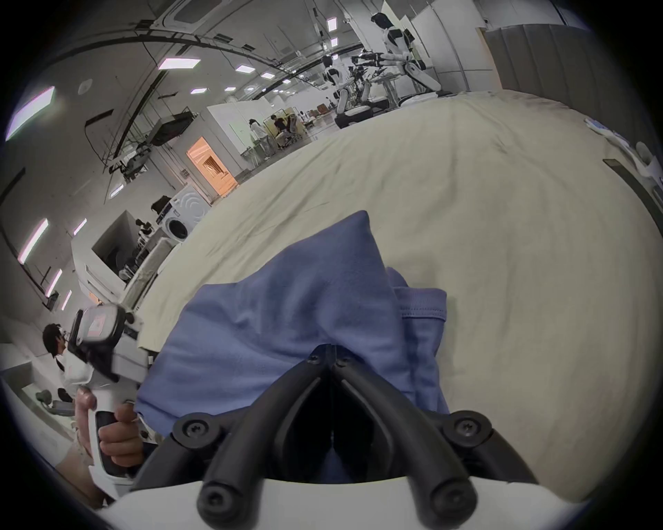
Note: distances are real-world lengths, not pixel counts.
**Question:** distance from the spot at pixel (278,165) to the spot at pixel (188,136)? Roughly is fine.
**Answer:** Estimated: 805 centimeters.

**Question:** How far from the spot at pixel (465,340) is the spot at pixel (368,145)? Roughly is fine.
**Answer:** 44 centimeters

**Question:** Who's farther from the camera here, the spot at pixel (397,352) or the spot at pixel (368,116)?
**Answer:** I'd go with the spot at pixel (368,116).

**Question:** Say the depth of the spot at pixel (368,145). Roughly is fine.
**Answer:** Looks like 39 centimeters.

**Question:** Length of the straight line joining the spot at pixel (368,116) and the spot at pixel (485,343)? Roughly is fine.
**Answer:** I'd say 401 centimeters.

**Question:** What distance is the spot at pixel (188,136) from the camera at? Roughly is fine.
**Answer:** Its depth is about 508 centimeters.

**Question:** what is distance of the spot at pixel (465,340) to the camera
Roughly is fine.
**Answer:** 9 centimeters from the camera.

